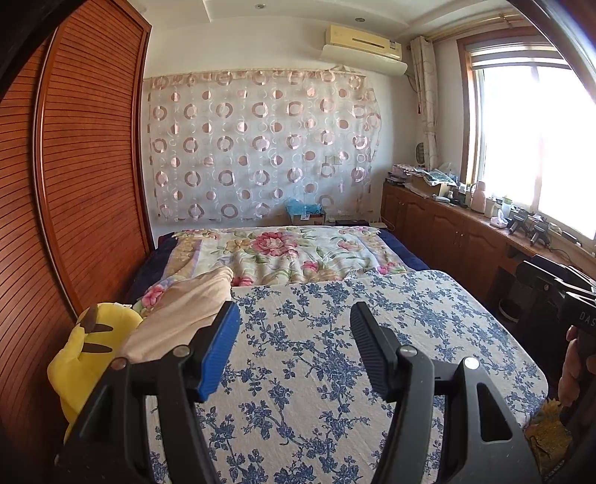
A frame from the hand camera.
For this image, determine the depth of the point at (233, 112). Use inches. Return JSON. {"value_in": 67.3}
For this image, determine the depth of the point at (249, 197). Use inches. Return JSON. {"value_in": 81.1}
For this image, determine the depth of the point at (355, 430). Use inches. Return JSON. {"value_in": 7.9}
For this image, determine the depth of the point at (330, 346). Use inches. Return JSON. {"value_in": 13.2}
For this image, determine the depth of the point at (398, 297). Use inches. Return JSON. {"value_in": 17.6}
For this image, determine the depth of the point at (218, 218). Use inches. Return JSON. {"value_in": 81.9}
